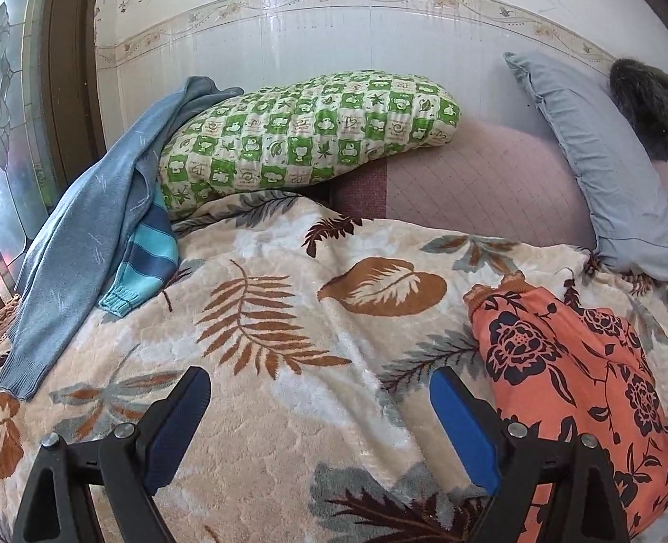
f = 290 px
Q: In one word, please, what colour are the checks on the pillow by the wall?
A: Green
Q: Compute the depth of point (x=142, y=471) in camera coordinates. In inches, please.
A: That's 1.9 inches.
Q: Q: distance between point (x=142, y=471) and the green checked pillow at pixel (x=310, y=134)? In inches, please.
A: Around 16.7 inches.
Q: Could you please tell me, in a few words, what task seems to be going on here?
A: Tidying clothes on a bed
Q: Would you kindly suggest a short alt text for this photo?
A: Gripper jaws above a leaf-patterned blanket
